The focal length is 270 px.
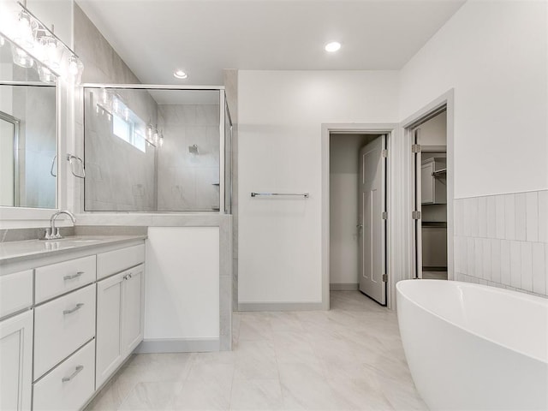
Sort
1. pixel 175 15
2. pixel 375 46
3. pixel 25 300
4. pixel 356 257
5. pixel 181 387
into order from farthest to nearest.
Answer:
pixel 356 257
pixel 375 46
pixel 175 15
pixel 181 387
pixel 25 300

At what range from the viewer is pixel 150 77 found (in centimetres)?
321

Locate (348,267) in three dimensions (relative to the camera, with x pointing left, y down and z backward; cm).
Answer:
(-108, 89, -384)

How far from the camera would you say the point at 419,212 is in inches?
114

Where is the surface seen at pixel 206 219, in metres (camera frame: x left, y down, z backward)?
(0.51, 0.11, -2.00)

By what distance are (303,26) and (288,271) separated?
7.84 ft

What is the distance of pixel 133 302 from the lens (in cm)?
179

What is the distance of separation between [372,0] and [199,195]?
207 centimetres

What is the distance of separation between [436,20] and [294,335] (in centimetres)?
294

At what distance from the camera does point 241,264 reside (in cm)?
297

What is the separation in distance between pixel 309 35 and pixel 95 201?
7.74 ft

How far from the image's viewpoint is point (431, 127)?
13.4 feet

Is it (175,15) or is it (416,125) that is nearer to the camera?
(175,15)

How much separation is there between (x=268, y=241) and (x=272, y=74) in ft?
6.20

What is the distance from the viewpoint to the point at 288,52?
269 centimetres

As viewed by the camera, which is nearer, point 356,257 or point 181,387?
point 181,387

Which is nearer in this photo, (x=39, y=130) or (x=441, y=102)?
(x=39, y=130)

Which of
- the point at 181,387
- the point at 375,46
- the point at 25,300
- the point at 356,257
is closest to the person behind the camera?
the point at 25,300

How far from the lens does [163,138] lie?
272 centimetres

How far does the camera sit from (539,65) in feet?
4.88

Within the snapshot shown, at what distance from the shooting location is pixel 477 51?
6.31 ft

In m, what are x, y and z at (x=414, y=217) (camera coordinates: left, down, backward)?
(-1.53, 0.13, -2.90)

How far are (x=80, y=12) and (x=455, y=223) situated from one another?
135 inches
